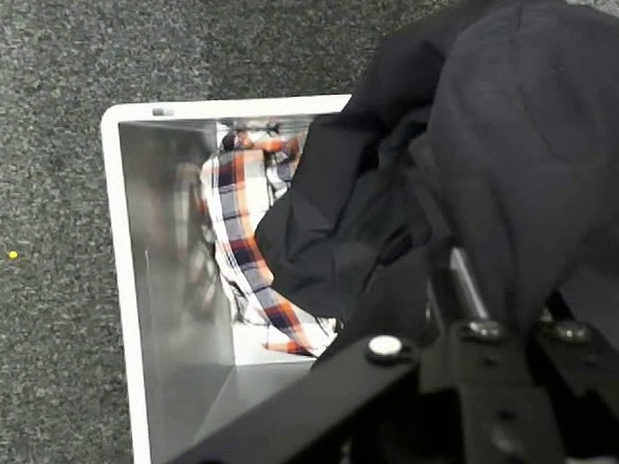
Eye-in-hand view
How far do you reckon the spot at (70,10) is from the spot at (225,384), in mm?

793 mm

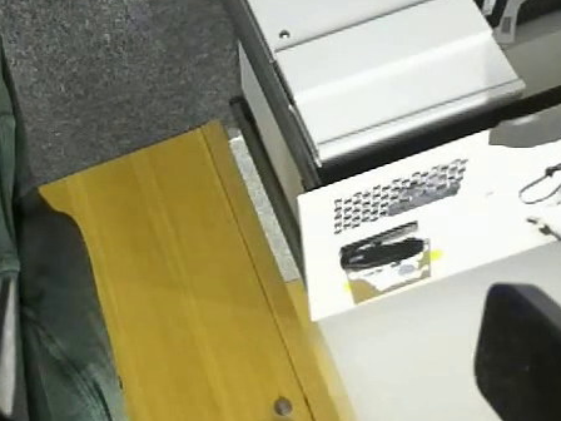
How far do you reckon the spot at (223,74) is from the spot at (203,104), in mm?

136 mm

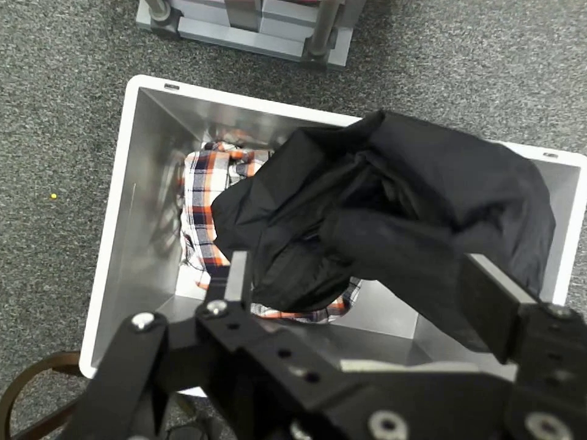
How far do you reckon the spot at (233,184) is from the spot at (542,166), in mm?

476 mm

